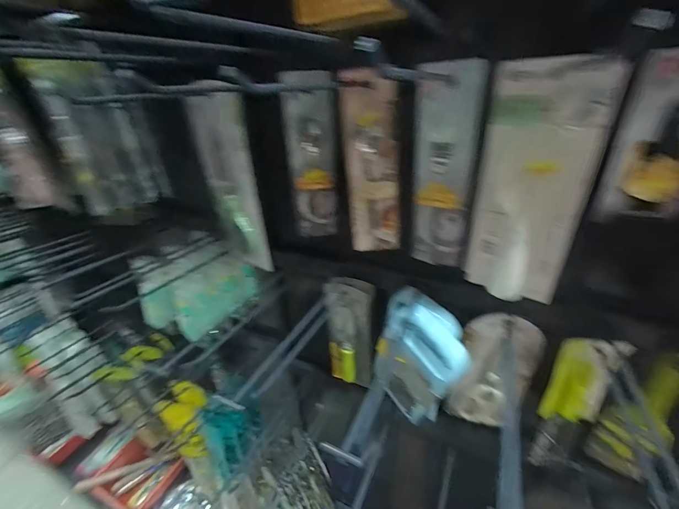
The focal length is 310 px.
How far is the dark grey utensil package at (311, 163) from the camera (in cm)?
47.9
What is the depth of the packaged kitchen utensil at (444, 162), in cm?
38.8
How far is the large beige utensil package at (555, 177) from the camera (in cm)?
32.9
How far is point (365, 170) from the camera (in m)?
0.417
